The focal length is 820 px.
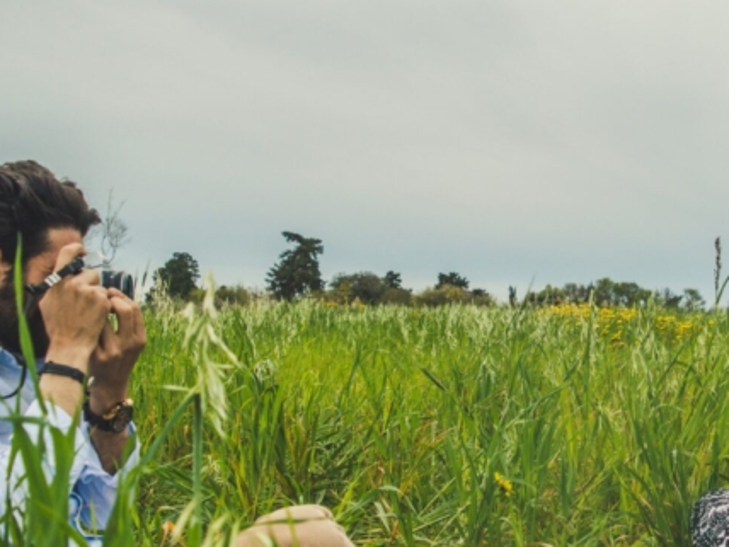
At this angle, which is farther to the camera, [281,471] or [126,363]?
[281,471]

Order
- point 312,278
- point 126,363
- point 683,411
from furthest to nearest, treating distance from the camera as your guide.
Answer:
point 312,278, point 683,411, point 126,363

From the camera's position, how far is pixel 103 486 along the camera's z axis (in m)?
1.93

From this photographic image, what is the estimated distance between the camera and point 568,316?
576 centimetres

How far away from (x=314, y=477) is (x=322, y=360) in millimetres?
1718

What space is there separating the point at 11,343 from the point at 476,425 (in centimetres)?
131

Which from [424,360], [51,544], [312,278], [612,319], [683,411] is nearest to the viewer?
[51,544]

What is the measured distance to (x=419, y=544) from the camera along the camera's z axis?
2484mm

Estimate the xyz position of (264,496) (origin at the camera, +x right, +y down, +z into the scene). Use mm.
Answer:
(-321, 741, 2827)

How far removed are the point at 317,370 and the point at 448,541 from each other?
197 cm

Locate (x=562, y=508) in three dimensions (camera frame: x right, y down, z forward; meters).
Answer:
(0.54, 0.64, 2.20)

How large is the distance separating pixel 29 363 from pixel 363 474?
2268mm

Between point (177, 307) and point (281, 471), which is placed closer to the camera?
point (281, 471)

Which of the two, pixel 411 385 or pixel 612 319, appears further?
pixel 612 319

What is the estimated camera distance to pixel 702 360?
2.76 meters

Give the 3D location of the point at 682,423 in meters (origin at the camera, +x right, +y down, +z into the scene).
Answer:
(1.04, 0.50, 2.59)

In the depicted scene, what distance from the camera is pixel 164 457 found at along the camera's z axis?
11.5 ft

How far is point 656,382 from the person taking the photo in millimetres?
2448

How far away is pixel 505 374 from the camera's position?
3.20 m

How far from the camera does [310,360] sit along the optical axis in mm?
4640

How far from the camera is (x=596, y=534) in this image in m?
2.23

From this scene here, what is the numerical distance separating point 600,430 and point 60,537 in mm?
2004

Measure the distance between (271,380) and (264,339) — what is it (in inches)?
96.0
